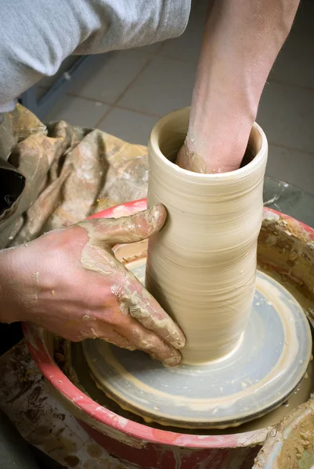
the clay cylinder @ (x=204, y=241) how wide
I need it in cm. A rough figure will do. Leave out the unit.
12

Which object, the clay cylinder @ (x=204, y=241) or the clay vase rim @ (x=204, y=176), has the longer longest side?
clay cylinder

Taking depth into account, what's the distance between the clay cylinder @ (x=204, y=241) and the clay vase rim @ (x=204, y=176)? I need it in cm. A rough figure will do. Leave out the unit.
8

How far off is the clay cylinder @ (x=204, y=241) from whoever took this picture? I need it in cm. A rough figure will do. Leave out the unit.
85

